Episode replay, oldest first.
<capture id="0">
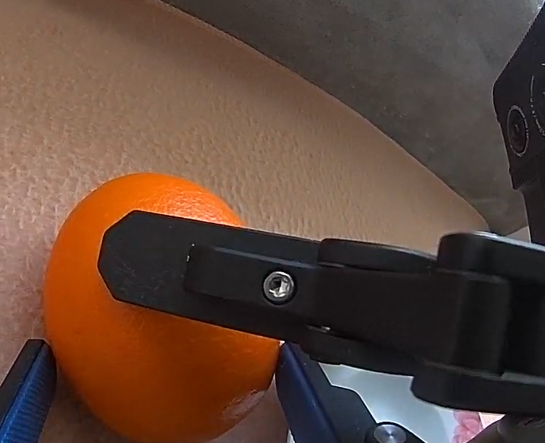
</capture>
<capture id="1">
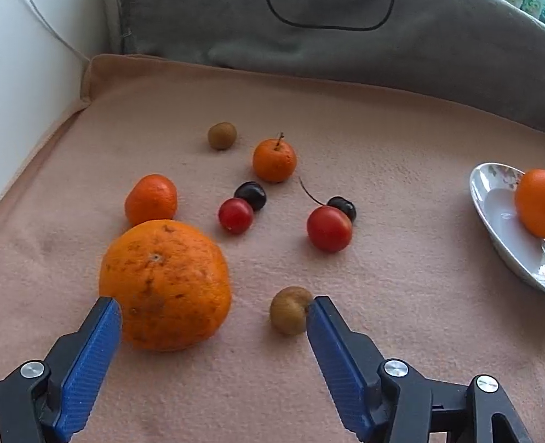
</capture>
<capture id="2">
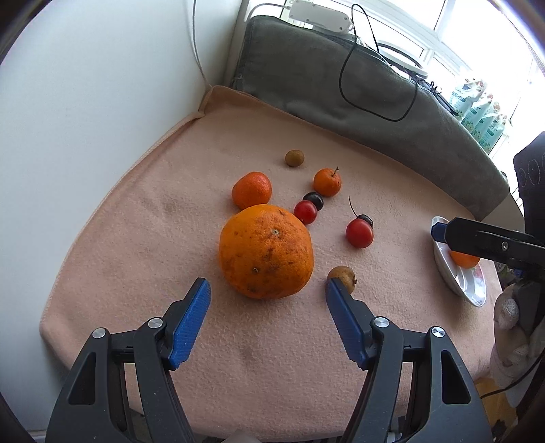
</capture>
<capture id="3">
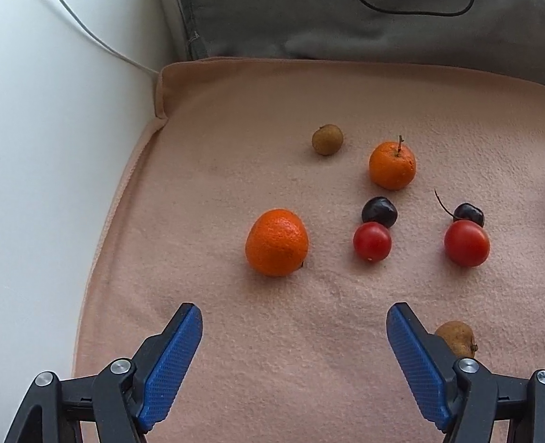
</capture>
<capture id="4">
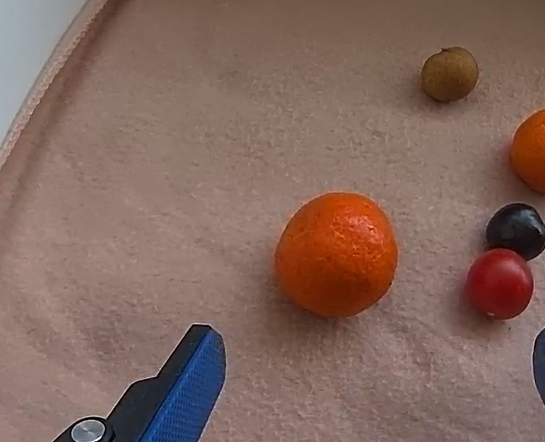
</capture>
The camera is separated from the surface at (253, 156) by 20 centimeters.
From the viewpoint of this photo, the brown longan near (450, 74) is 20 centimeters away.
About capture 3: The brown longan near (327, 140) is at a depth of 23 centimeters.
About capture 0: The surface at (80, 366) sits 10 centimeters from the camera.
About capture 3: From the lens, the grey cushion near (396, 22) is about 25 centimeters away.
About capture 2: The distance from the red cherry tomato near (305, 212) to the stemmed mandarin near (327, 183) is 6 centimeters.
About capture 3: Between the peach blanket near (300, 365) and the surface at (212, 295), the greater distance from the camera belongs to the surface at (212, 295).
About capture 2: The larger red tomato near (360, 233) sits 21 centimeters from the camera.
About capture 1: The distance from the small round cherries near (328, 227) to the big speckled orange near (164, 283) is 12 centimeters.
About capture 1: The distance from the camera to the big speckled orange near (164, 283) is 15 centimeters.
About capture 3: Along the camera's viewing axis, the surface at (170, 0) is 25 centimeters out.
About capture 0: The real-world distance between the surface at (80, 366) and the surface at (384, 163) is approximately 29 centimeters.
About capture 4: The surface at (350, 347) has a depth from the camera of 16 centimeters.
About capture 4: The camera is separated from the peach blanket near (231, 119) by 20 centimeters.
